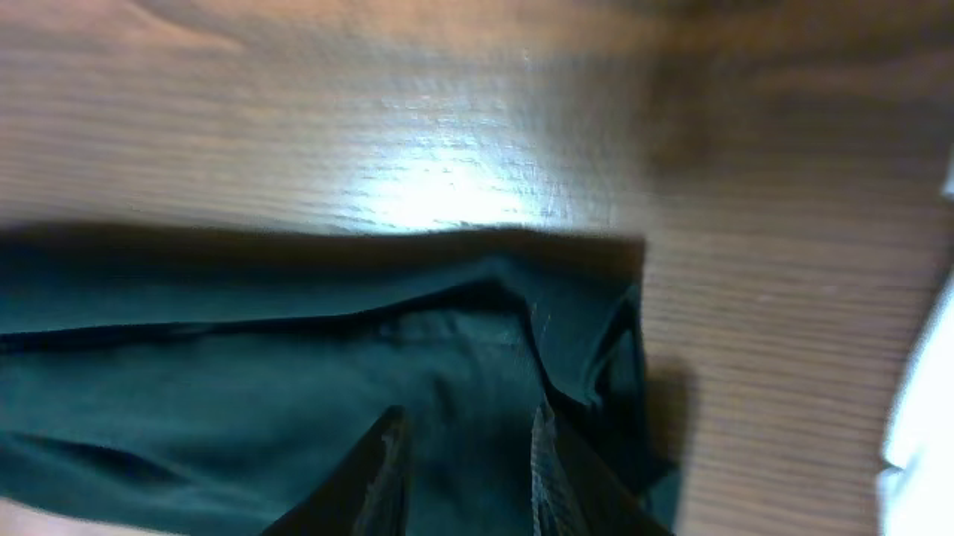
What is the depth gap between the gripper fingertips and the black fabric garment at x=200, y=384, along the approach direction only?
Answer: 7.6 cm
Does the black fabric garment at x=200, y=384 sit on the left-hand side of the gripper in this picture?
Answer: yes
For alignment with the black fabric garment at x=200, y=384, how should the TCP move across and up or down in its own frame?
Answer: left 10.5 cm / down 4.7 cm
